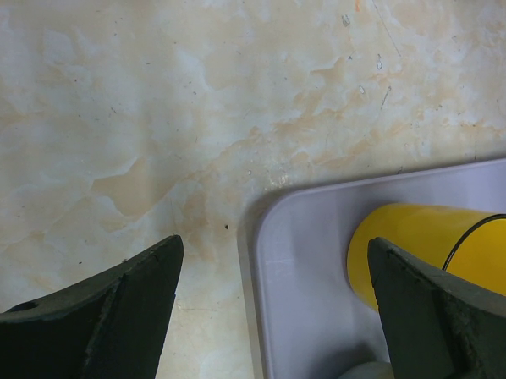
Could you tell me how far to the left or right the yellow cup seen at x=490, y=249 is from the fingers?
(A) left 5.5 in
(B) right 5.5 in
B
